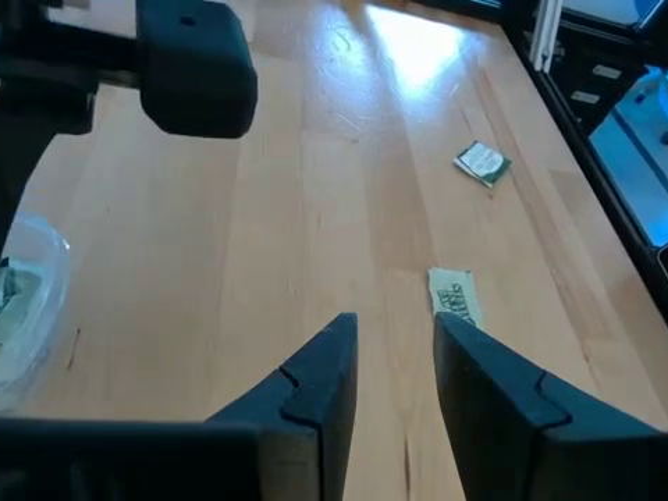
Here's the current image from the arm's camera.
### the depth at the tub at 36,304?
about 17.6 centimetres

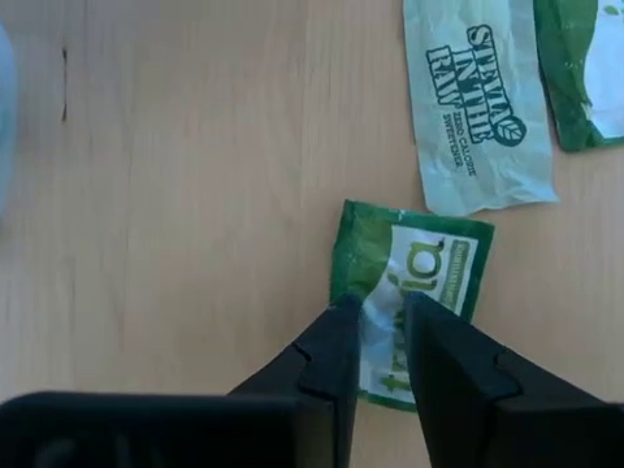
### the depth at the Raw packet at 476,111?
about 10.6 centimetres

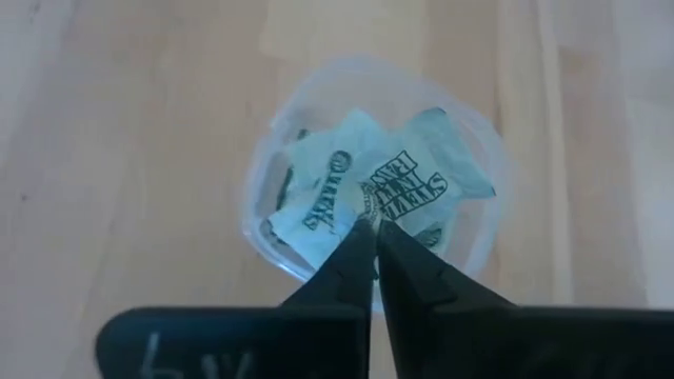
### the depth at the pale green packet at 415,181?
about 11.6 centimetres

